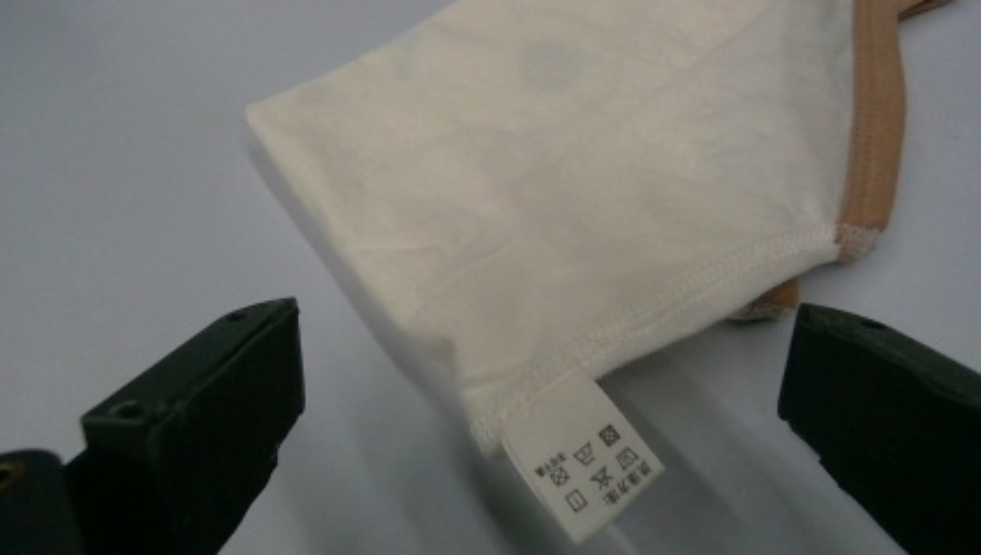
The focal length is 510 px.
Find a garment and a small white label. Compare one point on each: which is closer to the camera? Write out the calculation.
Garment: pixel (574, 167), depth ≈ 13.6 cm
Small white label: pixel (584, 459), depth ≈ 8.3 cm
Compare the depths: 8.3 < 13.6
Answer: small white label
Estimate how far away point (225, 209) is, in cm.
15.4
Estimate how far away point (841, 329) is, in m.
0.072
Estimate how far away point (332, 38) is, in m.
0.190
